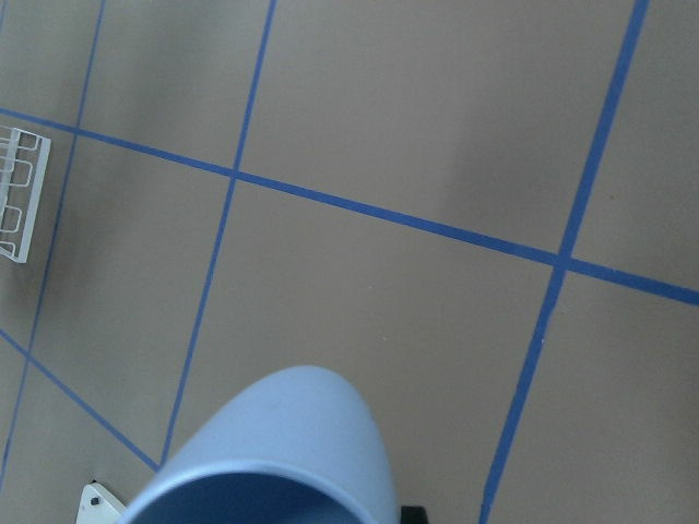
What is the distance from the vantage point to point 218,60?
2.114 feet

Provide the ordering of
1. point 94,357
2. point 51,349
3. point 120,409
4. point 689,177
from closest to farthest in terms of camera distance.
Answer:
point 689,177
point 120,409
point 94,357
point 51,349

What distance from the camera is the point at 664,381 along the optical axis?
355mm

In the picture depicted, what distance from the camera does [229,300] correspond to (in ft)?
1.987

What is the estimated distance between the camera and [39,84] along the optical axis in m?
0.921

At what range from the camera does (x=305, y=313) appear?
54.0 centimetres

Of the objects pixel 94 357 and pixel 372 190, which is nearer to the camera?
pixel 372 190

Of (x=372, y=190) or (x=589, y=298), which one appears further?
(x=372, y=190)

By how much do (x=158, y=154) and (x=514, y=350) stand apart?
1.785 ft

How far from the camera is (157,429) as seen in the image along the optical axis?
66.7 cm

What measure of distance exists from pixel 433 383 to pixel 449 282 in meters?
0.093

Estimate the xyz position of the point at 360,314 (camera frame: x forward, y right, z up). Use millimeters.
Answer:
(501, 11, -54)

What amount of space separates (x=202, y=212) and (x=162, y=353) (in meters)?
0.197

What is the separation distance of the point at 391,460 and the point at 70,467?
582 millimetres

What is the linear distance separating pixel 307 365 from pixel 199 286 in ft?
0.648

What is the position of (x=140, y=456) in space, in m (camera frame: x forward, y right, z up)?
(0.684, -0.285, -0.268)

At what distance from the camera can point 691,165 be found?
1.165ft

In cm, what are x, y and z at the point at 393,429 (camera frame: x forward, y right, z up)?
(47.2, 4.1, -15.9)

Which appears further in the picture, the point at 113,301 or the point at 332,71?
the point at 113,301

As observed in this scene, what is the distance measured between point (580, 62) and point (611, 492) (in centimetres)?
33.1

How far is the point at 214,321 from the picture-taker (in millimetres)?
618

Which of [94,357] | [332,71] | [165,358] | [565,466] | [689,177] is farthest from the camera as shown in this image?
[94,357]

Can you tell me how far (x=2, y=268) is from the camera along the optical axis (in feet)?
3.149
